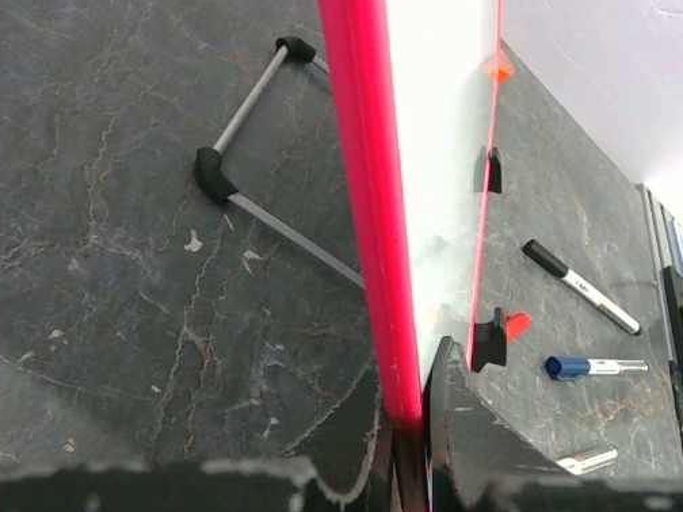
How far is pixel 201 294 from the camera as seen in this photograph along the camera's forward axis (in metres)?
0.225

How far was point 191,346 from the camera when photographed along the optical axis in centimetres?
21.1

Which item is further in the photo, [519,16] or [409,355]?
[519,16]

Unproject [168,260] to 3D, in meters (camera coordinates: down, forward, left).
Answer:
(0.002, 0.226, 0.062)

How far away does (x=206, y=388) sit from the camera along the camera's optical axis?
205 millimetres

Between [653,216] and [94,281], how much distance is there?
725 mm

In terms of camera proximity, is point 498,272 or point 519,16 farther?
point 519,16

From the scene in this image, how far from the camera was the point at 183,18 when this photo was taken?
31.6 cm

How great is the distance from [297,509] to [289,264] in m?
0.230

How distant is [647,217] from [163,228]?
2.181ft

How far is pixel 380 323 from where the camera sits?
0.083 meters

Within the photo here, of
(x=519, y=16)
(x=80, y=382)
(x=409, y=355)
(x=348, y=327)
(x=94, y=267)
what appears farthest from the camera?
(x=519, y=16)

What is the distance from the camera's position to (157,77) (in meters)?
0.278

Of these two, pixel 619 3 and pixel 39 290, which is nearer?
pixel 39 290

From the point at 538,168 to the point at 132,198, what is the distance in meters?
0.413

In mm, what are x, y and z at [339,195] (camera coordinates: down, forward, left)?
(-31, 313, 0)

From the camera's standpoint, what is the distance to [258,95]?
31.5 cm

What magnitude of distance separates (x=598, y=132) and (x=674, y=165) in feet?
0.383

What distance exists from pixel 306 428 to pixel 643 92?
703 millimetres

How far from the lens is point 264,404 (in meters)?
0.215

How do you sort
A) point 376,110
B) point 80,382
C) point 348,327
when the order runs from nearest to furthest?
point 376,110 < point 80,382 < point 348,327

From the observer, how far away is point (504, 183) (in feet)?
1.531

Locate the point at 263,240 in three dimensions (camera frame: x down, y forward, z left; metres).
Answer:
(-0.006, 0.261, 0.032)
